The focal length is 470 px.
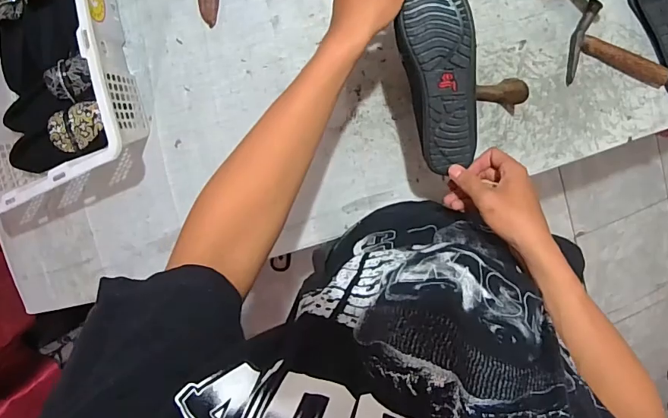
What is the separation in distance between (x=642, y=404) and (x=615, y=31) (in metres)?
0.566

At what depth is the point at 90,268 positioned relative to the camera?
778 mm

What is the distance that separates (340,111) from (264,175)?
11.67 inches

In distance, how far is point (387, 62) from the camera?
65.4 centimetres

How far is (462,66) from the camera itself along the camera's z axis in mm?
467

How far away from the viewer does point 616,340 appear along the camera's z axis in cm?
39.5

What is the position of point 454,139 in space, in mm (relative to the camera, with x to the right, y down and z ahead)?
(132, -75, 497)

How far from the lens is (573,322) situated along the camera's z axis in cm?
41.0

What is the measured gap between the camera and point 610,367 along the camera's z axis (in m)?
0.379

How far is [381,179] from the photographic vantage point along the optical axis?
68.3 centimetres

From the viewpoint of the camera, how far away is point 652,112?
62.5cm

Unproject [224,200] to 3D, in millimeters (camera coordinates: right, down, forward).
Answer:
(-93, -4, 390)

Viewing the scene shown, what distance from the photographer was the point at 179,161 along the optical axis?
28.19 inches

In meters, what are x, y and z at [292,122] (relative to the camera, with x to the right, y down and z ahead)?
(-0.037, -0.074, 0.405)
